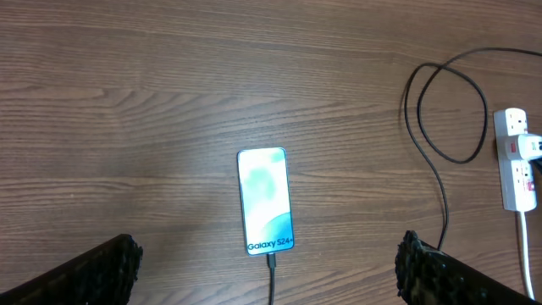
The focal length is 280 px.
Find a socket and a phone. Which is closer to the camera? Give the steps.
Socket: pixel (511, 118), depth ≈ 54.9 cm
Phone: pixel (268, 223), depth ≈ 41.9 cm
Comparison: 41.9 < 54.9
Answer: phone
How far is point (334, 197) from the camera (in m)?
0.461
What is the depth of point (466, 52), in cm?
56.6
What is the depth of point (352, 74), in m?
0.489
